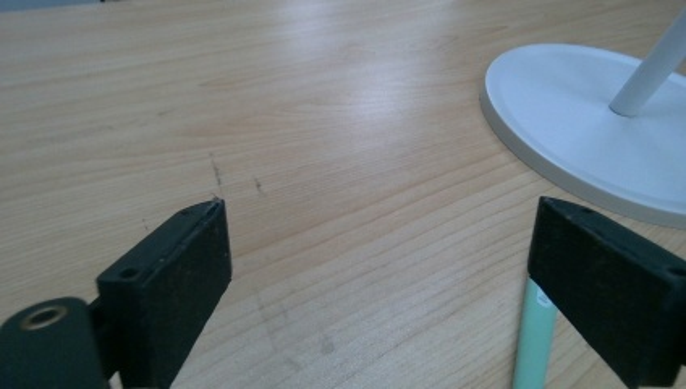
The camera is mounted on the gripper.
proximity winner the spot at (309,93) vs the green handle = green handle
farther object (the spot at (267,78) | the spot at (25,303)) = spot at (267,78)
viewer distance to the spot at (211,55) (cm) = 29.9
